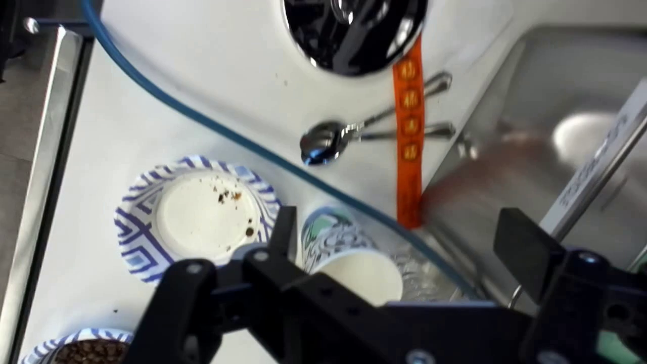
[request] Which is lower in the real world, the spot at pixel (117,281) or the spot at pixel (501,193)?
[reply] the spot at pixel (117,281)
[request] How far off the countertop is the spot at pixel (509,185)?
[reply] about 9.6cm
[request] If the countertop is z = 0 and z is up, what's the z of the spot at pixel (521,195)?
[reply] about 11.4cm
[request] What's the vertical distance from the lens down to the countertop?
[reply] about 35.0cm
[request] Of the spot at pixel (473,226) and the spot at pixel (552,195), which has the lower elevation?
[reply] the spot at pixel (473,226)
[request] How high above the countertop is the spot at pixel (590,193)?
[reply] about 16.6cm
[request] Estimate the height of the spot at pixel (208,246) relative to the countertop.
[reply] about 0.0cm
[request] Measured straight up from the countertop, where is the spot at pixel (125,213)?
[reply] about 3.9cm
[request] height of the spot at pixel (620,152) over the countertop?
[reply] about 16.7cm
